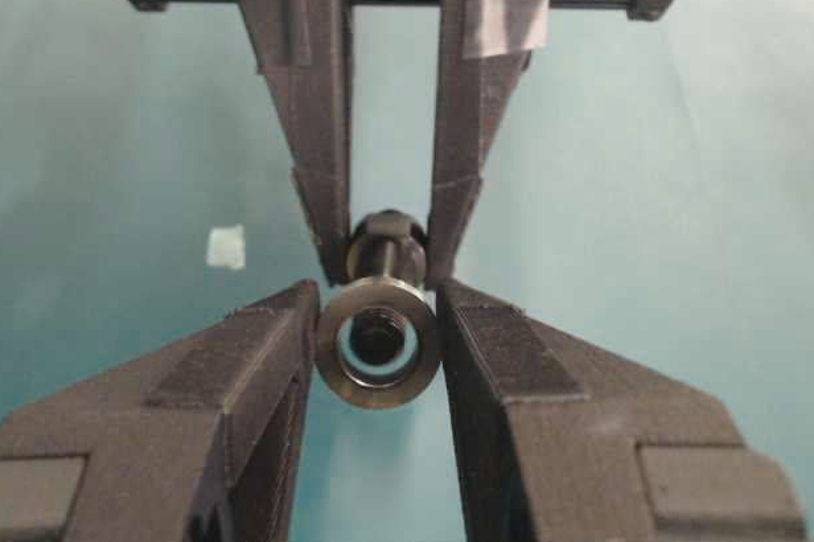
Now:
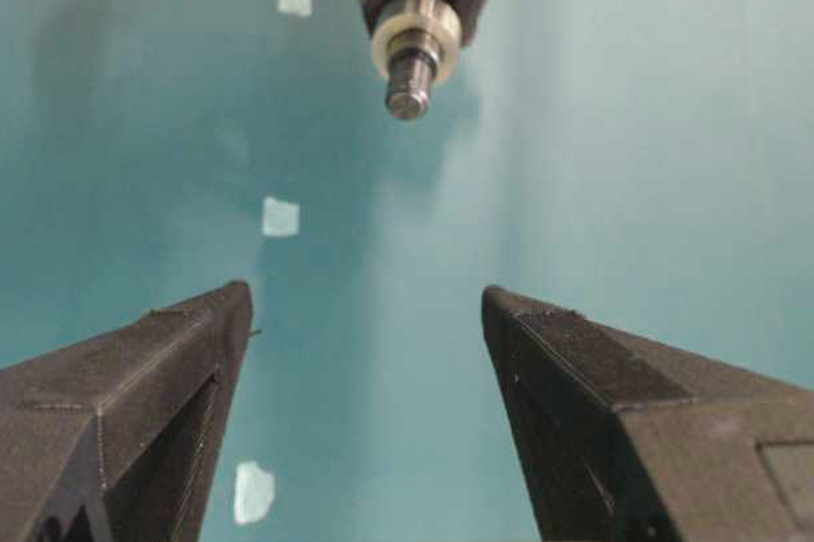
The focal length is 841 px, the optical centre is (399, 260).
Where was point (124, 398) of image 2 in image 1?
on the gripper
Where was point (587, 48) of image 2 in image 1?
[566, 279]
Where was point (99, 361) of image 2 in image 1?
on the gripper
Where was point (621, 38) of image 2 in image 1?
[602, 268]
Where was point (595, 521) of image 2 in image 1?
on the gripper
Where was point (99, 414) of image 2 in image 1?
on the gripper
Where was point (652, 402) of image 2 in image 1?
on the gripper
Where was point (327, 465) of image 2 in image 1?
out of view
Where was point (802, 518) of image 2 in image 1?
on the gripper
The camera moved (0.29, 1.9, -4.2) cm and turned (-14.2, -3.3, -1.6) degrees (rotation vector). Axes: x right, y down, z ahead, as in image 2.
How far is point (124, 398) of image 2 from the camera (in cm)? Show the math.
Same point in image 1: it moves with the camera, so can't triangulate
Depth ≈ 9.0 cm
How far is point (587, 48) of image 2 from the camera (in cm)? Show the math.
Same point in image 1: (566, 279)
Lens distortion: small
Without the rotation = (566, 279) rotated by (14.2, 3.3, 1.6) degrees = (624, 72)
Disparity in x = 624 − 587 = 37 px
Pixels from centre = 624 − 399 = 225 px
Depth = (focal length × move right − pixels from centre × move ahead) / disparity = (841 × 0.29 − 225 × (-4.2)) / 37 = (243.89 − (-945)) / 37 = 1188.89 / 37 = 32.1 cm
